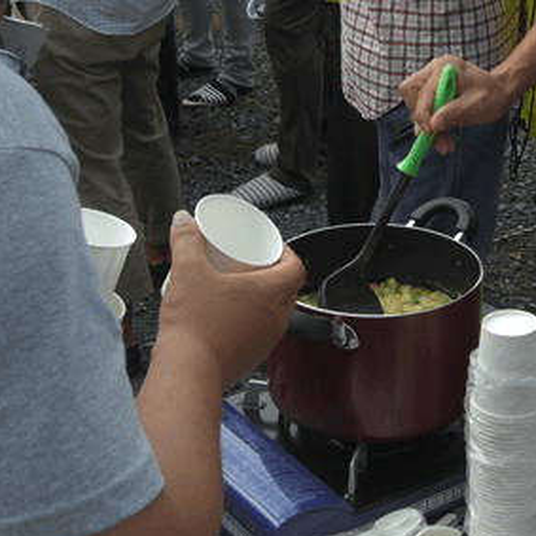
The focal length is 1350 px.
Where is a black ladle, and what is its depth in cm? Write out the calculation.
Location: (353, 275)
Endpoints: (339, 309), (453, 71)
Apparent size = sqrt((453 - 339)^2 + (309 - 71)^2) = 264 px
Actual size: about 28.3 cm
Depth = focal length * actual size / apparent size = 1350 * 28.3 / 264 = 144.7 cm
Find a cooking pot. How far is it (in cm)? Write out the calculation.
Location: (383, 347)
Endpoints: (322, 432), (463, 201)
Apparent size = sqrt((463 - 322)^2 + (432 - 201)^2) = 271 px
Actual size: about 26.4 cm
Depth = focal length * actual size / apparent size = 1350 * 26.4 / 271 = 131.5 cm
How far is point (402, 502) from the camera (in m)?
1.33
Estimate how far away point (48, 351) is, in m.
0.87
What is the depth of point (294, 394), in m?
1.34
